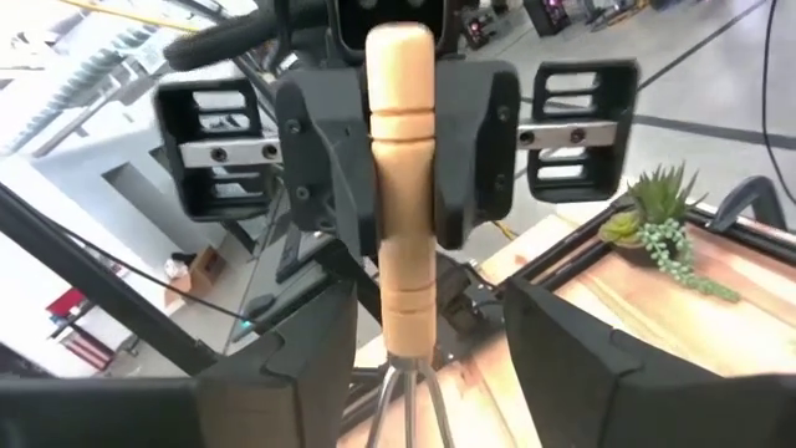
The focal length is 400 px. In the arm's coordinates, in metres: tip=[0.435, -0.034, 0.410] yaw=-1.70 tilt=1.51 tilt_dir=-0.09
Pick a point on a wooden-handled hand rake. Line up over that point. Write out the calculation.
Wooden-handled hand rake: at (401, 187)
Where the gripper would land: (433, 295)
Offset right in the image ≈ 0.008 m, ignoring height (the point only appears left of the landing spot because of the viewpoint)
Offset up in the image ≈ 0.011 m
Image right, in the arm's axes = (cos(yaw), sin(yaw)) = (cos(-1.70), sin(-1.70)) = (-0.129, -0.992)
Image up, in the arm's axes = (-sin(yaw), cos(yaw)) = (0.992, -0.129)
Move = offset right × image right + offset up × image up = 0.008 × (-0.129, -0.992) + 0.011 × (0.992, -0.129) = (0.010, -0.009) m
Target = tip + move = (0.435, -0.034) + (0.010, -0.009) = (0.445, -0.043) m
Length of the move = √(0.010² + (-0.009)²) = 0.013 m
Lined up to begin with (within 0.02 m)? 0.013 < 0.02, so yes
